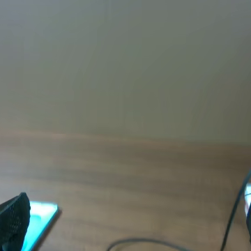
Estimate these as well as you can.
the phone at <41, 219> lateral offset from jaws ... Left by 17.4 cm.
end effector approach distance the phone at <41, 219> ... 21.8 cm.
